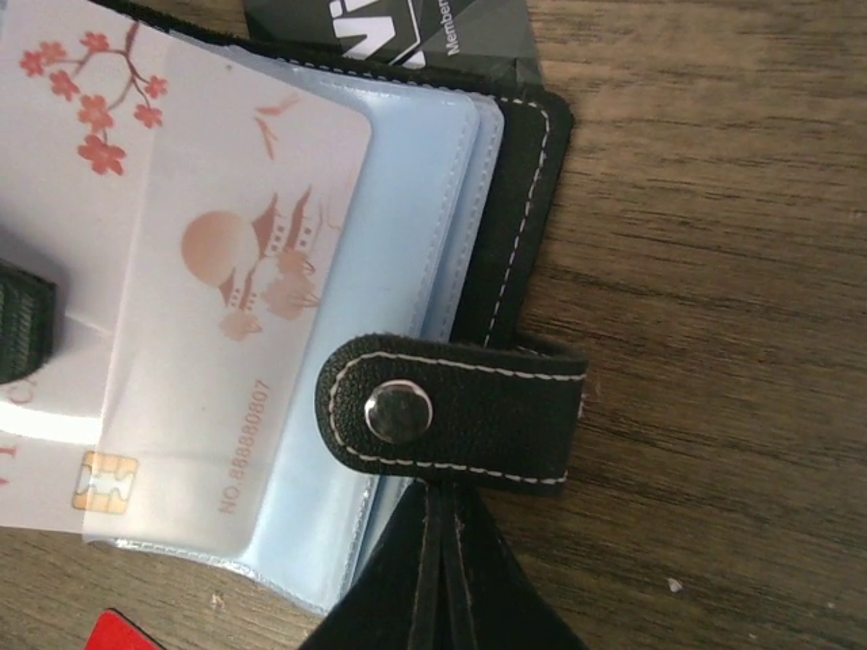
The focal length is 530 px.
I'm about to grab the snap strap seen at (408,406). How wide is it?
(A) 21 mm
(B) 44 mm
(A) 21 mm
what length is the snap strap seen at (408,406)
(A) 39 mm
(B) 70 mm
(A) 39 mm
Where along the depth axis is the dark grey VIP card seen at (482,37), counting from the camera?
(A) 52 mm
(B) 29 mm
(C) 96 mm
(C) 96 mm
